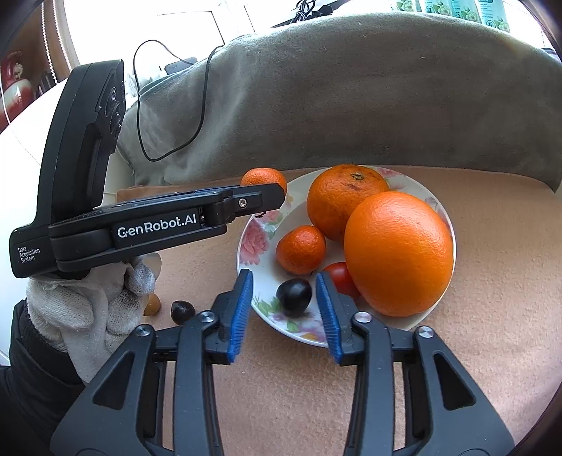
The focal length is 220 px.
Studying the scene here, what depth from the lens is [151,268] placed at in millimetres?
124

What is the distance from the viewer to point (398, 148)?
205mm

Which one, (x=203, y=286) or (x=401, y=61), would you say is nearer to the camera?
(x=401, y=61)

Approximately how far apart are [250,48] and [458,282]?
28.8cm

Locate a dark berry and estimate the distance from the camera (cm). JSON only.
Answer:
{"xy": [183, 310], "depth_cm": 17.3}

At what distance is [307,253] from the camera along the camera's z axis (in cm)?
15.7

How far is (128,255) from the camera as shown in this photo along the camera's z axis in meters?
0.07

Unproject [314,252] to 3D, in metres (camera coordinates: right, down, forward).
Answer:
(0.024, 0.022, 0.157)

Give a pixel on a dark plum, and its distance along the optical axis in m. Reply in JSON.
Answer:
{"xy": [294, 296], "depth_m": 0.135}

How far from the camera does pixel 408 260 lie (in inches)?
3.45

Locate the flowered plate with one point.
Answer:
(443,214)

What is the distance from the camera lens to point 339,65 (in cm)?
15.6

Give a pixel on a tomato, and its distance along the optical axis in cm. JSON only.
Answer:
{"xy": [339, 279], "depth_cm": 13.8}

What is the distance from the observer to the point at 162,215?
76 mm

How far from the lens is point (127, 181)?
43.4cm

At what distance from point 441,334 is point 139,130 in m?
0.44

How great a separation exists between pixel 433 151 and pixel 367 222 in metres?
0.17

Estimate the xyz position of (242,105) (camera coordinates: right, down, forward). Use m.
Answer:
(-0.043, -0.128, 0.210)

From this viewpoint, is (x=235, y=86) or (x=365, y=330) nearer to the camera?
(x=365, y=330)

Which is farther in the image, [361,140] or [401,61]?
[361,140]

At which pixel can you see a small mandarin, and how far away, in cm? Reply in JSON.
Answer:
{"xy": [300, 249], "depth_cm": 15.8}

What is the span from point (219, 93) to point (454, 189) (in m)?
0.29
